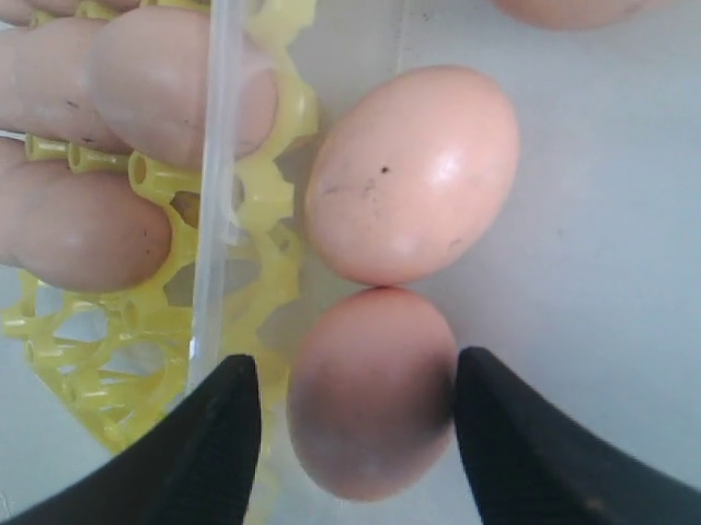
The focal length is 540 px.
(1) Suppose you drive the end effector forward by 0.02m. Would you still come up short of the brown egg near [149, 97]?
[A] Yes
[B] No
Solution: [A]
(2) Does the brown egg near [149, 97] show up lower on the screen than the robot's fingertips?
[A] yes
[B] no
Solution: [B]
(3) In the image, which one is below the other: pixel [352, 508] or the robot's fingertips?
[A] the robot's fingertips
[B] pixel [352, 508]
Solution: [B]
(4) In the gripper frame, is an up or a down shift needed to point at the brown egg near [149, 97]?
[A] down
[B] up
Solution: [B]
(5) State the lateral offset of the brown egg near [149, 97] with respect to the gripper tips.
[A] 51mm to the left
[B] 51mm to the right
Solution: [A]
